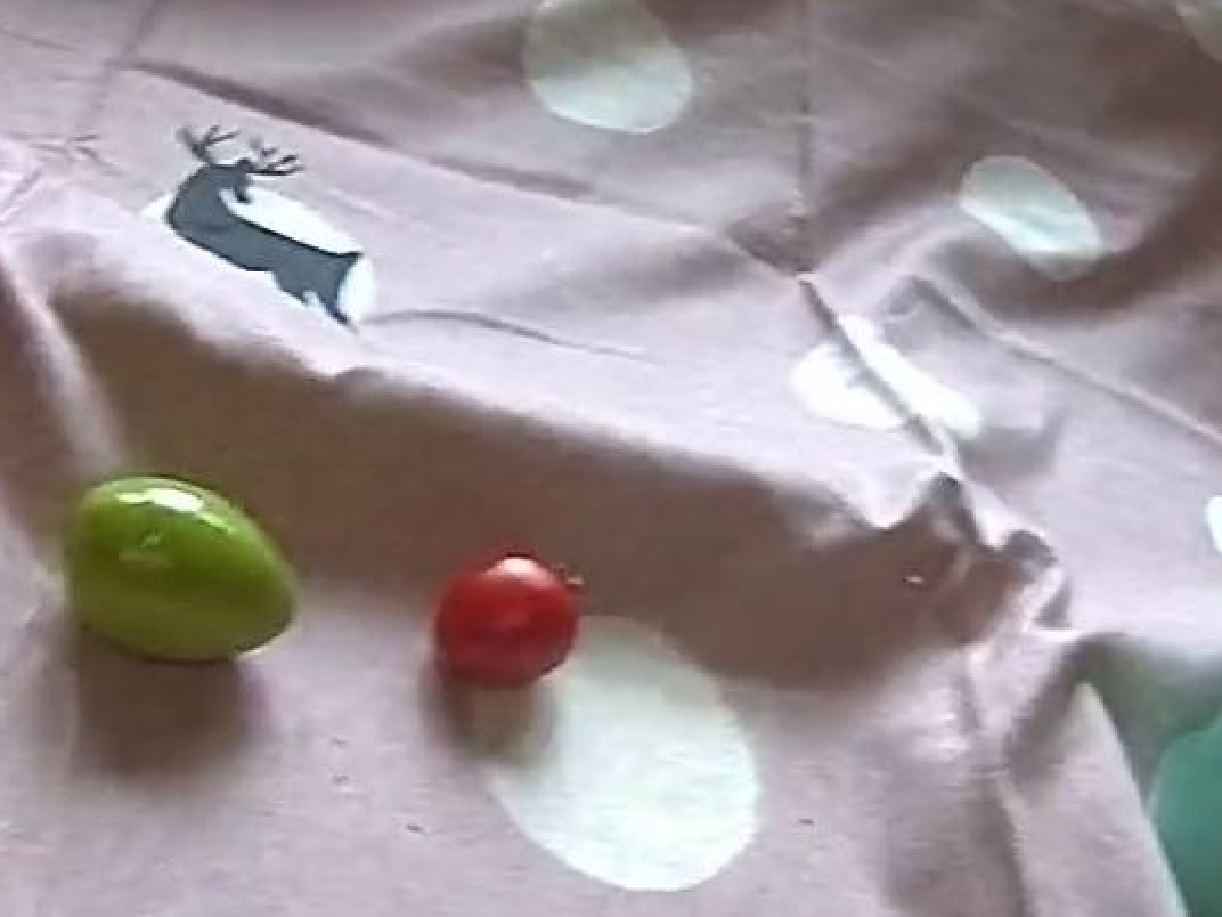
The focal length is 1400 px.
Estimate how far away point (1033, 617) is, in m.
0.332
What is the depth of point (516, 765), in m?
0.285
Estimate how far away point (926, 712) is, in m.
0.323
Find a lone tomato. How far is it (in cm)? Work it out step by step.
Position in the image: (504, 621)
Opposite edges: (432, 623), (577, 623)
Span in pixels = 577 − 432 = 145 px
True span ≈ 3.0 cm
Depth = focal length × true span / span in pixels = 1400 × 3.0 / 145 = 29.0 cm
